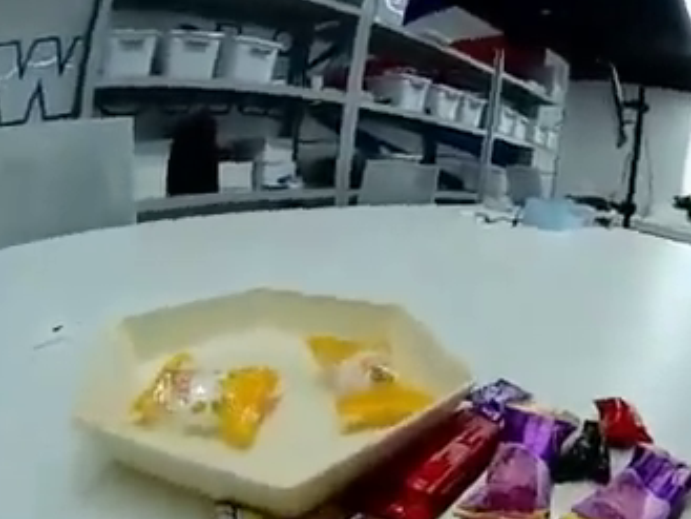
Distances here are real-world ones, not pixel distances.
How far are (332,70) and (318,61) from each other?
0.430 feet

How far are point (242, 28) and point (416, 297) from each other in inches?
104.72

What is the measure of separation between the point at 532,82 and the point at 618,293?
4.095 meters

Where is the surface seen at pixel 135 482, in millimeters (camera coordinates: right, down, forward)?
(-103, 91, 167)

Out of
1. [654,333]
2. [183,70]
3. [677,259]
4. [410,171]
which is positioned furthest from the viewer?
[410,171]

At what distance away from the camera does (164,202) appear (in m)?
1.968

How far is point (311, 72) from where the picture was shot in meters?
2.917

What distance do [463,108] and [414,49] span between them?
0.602 m

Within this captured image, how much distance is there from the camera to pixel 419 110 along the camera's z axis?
285.8 centimetres

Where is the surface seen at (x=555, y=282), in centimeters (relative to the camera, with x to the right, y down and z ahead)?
(27.5, 2.7, 53.7)

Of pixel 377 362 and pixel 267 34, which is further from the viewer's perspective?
pixel 267 34

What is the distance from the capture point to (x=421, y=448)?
0.175m

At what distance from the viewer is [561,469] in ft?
0.535

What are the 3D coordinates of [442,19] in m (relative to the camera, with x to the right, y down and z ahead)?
(0.694, -2.170, 3.518)

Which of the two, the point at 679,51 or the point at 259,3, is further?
the point at 679,51

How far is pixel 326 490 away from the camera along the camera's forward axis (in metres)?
0.143

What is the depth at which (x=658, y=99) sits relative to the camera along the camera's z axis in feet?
14.156

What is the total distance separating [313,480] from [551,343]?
0.862 feet

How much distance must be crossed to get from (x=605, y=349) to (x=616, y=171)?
5152 mm

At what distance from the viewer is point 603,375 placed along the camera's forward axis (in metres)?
0.269

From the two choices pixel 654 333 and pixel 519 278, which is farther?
pixel 519 278

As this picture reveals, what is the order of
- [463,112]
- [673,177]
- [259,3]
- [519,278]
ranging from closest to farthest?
1. [519,278]
2. [259,3]
3. [463,112]
4. [673,177]

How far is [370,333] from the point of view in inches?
11.63
